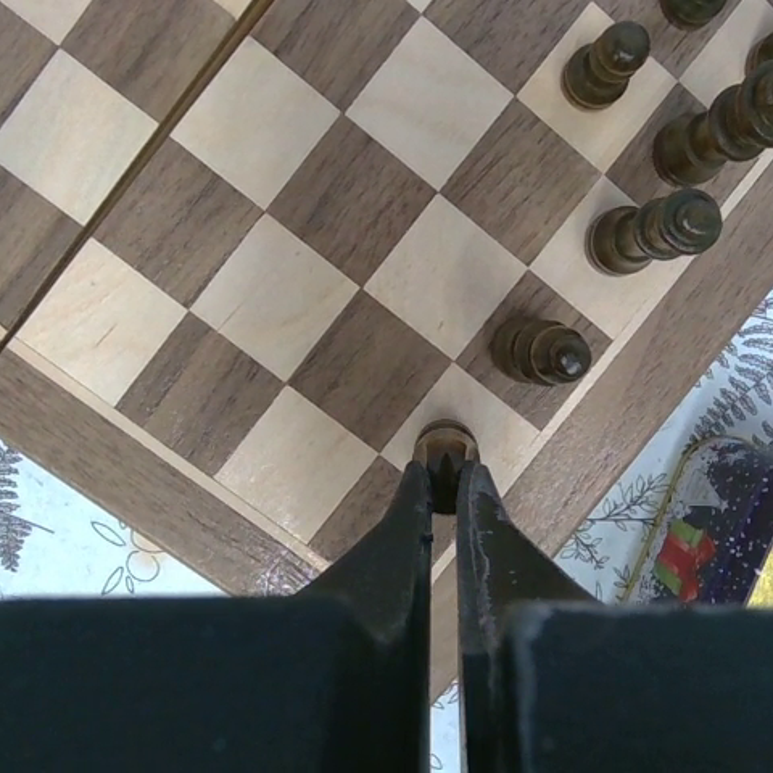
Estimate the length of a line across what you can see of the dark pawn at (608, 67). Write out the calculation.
Physical size ≈ 1.3 cm
Opposite edges: (588, 46), (627, 86)
Size in the image = √((627 - 588)² + (86 - 46)²) = 56 px
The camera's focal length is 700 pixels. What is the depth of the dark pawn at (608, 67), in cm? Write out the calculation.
Distance = focal length · physical size / size in the image = 700 · 1.3 / 56 = 16.2 cm
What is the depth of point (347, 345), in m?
0.176
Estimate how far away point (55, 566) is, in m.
0.200
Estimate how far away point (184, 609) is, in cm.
3.3
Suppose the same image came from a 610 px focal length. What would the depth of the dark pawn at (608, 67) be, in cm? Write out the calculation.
Distance = focal length · physical size / size in the image = 610 · 1.3 / 56 = 14.2 cm
